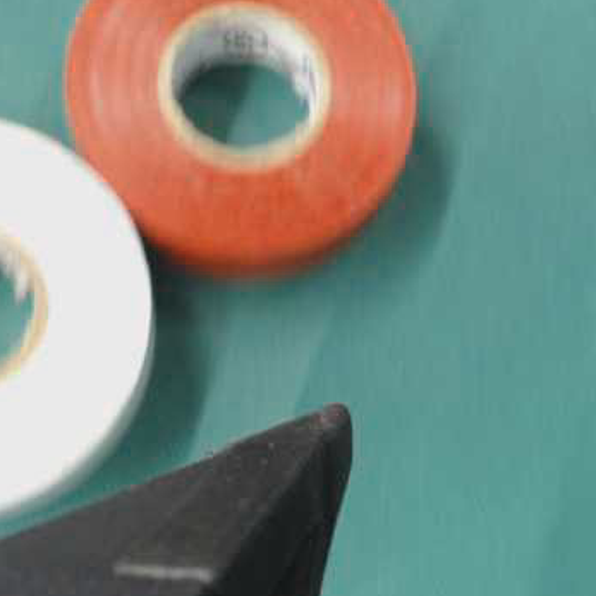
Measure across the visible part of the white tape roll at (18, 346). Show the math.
Actual size ≈ 7.8 cm
Endpoints: (18, 127), (18, 507)
Size in the image = 507 - 127 = 380 px
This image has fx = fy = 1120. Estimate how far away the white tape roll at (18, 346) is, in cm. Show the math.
Distance = focal length · actual size / size in the image = 1120 · 7.8 / 380 = 23.0 cm
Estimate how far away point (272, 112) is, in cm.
26.0
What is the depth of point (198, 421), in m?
0.242
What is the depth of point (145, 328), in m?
0.226
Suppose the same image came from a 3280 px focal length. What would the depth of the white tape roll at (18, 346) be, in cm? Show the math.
Distance = focal length · actual size / size in the image = 3280 · 7.8 / 380 = 67.3 cm
